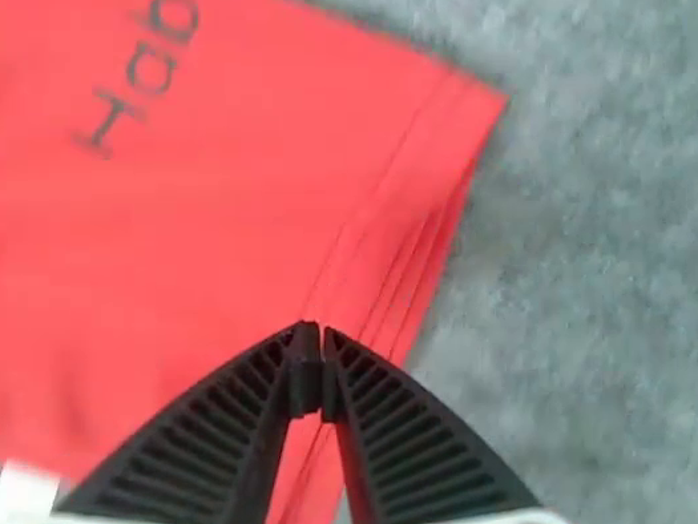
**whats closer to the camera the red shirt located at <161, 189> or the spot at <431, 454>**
The spot at <431, 454>

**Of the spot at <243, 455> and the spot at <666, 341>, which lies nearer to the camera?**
The spot at <243, 455>

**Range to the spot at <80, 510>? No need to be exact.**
3 in

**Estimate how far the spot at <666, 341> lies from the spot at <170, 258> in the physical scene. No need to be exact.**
6 in

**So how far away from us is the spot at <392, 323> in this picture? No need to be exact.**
7 in

